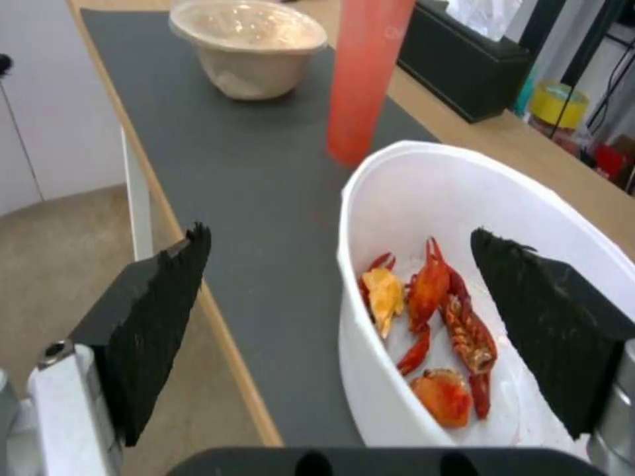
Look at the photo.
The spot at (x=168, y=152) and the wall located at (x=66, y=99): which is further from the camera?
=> the wall located at (x=66, y=99)
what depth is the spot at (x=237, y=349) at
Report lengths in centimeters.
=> 24.8 centimeters
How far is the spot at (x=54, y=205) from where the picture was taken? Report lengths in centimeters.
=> 121.8 centimeters
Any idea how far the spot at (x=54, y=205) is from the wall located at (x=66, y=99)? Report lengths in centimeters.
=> 31.8 centimeters
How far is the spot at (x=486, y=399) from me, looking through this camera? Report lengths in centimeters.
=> 23.4 centimeters
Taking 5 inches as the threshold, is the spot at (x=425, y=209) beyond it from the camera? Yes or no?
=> yes
